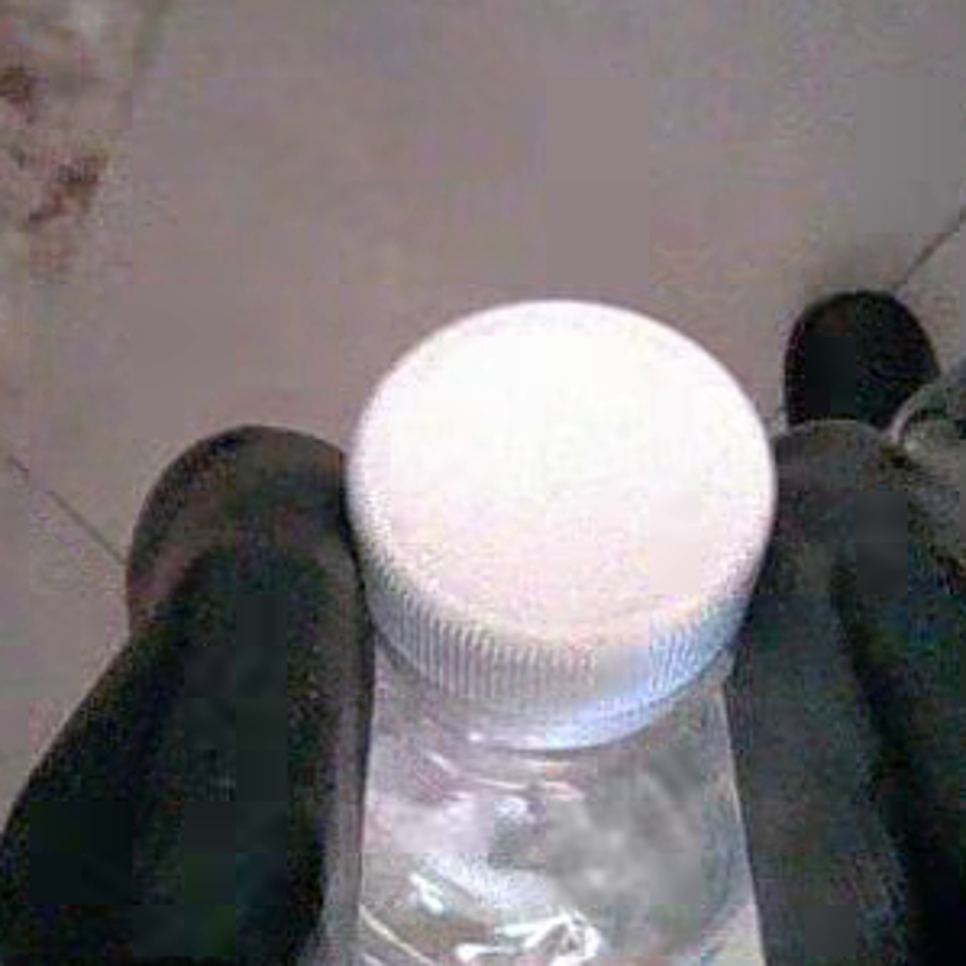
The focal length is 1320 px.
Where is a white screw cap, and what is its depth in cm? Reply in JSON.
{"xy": [560, 470], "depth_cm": 8.7}
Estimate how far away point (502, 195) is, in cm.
64.9
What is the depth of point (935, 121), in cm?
60.4
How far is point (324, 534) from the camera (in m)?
0.083
